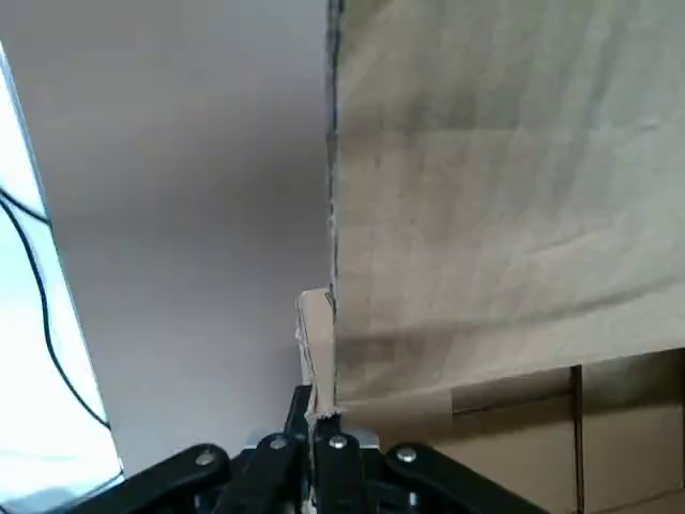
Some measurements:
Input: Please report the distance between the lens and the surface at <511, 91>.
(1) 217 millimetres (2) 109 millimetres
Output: 2
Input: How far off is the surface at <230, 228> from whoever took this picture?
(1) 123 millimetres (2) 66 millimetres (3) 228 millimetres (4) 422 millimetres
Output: 4
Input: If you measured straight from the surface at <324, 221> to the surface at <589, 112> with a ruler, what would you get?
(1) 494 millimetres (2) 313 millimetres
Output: 2
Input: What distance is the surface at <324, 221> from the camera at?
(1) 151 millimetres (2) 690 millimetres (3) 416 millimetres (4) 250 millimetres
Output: 3
